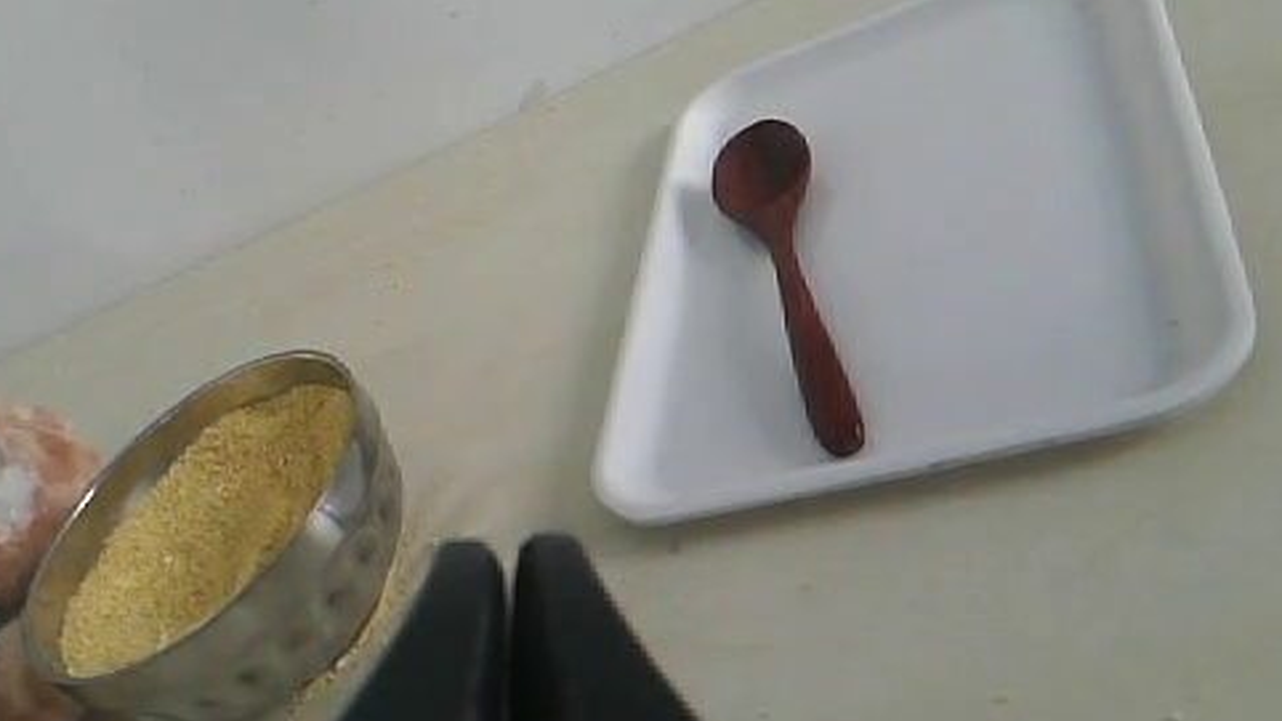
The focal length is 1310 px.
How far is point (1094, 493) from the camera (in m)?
0.334
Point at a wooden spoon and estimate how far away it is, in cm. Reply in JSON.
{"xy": [764, 166], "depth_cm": 50.9}
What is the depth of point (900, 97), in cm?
52.0
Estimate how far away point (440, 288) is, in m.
0.615
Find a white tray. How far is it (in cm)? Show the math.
Position in the image: (1025, 270)
Edges: (627, 318), (1208, 152)
Size in the image = sqrt((1208 - 627)^2 + (318 - 152)^2) = 604 px
Physical size: about 19.5 cm
Distance from the camera = focal length * physical size / size in the image = 1310 * 19.5 / 604 = 42.3 cm
